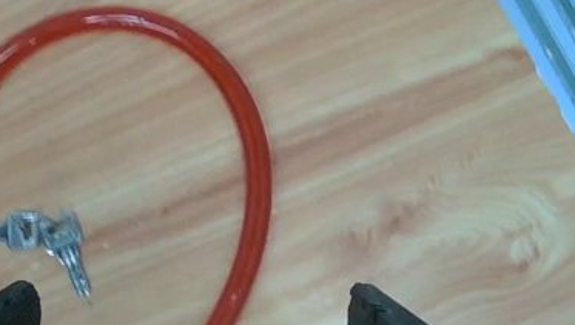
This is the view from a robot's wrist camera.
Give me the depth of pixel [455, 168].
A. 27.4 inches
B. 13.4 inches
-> B. 13.4 inches
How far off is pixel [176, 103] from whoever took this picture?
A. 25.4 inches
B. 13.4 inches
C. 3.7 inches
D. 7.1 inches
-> B. 13.4 inches
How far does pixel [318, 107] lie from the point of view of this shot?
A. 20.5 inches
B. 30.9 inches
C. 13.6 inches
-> C. 13.6 inches
